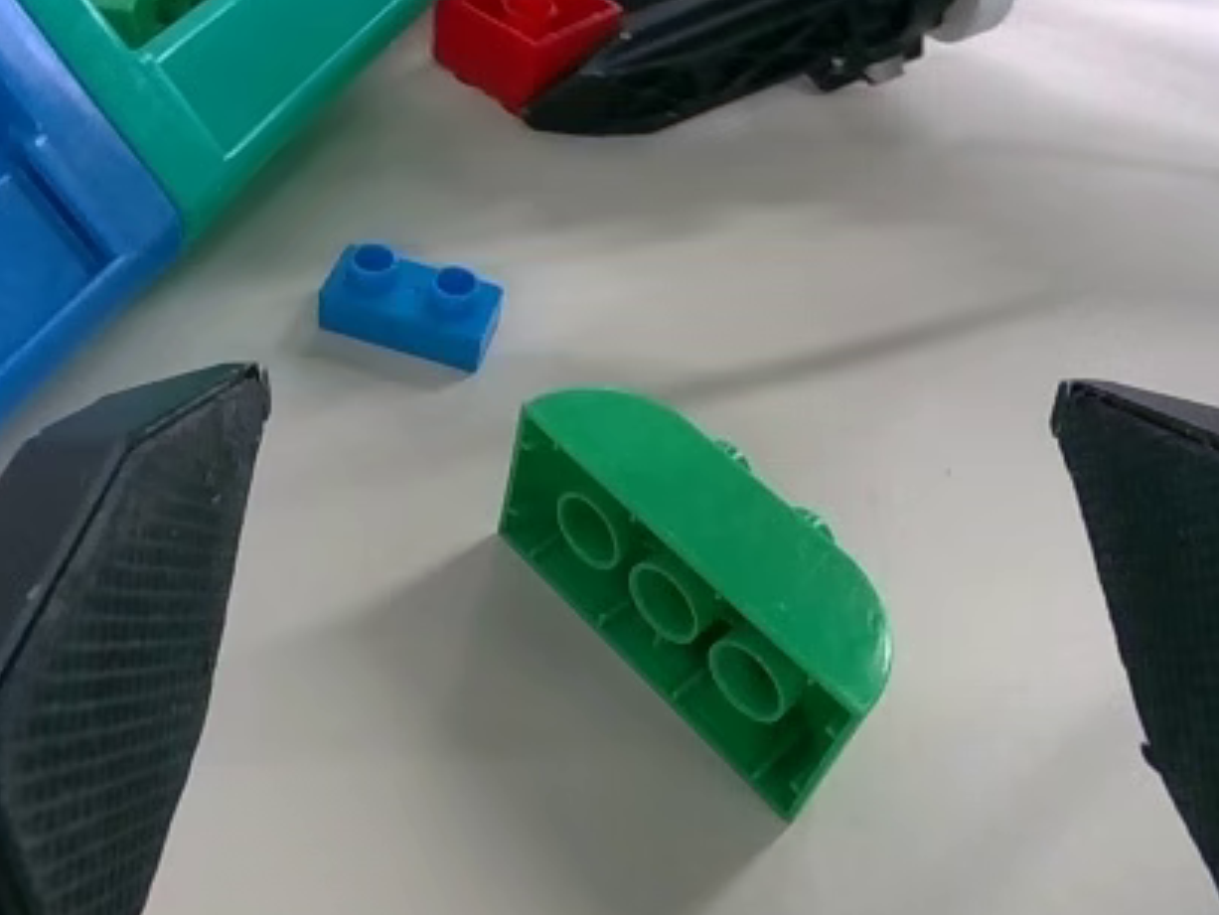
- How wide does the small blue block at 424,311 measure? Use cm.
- That'd be about 1.6 cm.
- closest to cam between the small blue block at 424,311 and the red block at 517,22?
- The small blue block sits closer.
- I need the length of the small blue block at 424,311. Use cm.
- I make the small blue block at 424,311 about 3.0 cm.
